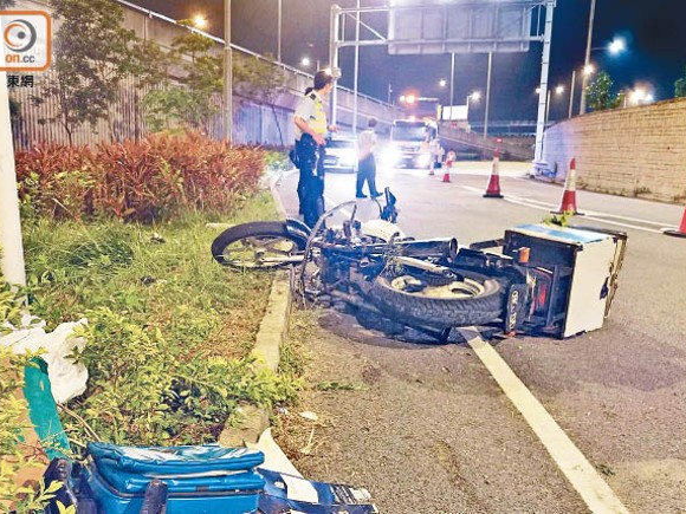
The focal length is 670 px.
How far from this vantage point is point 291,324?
15.9 feet

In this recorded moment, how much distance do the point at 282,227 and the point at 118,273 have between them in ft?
4.33

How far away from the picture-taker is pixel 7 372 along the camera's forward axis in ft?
7.42

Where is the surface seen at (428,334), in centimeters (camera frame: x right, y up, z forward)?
(60, -55, 473)

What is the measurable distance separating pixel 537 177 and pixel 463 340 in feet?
82.1

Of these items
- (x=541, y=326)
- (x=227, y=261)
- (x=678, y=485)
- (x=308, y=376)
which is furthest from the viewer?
(x=227, y=261)

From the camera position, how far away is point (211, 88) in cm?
2392

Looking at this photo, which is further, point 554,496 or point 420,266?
point 420,266

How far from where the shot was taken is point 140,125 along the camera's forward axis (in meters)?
20.5

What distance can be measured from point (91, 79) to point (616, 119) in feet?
51.3

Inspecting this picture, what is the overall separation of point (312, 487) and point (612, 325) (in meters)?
3.60

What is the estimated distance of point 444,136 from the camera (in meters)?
63.1

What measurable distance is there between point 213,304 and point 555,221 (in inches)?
117

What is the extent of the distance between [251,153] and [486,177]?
58.3ft

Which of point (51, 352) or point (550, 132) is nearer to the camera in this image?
point (51, 352)

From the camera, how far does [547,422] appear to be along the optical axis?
337cm

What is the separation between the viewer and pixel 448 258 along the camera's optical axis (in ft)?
16.6

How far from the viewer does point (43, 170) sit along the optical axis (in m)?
7.26

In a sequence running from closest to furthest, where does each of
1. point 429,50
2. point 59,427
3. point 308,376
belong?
point 59,427 < point 308,376 < point 429,50

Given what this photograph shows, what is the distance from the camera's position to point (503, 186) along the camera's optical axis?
21.8m

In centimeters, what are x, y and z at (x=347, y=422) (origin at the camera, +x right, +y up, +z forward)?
(2, -82, 332)

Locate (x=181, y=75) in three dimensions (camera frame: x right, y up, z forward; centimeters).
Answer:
(-616, 695, 2554)
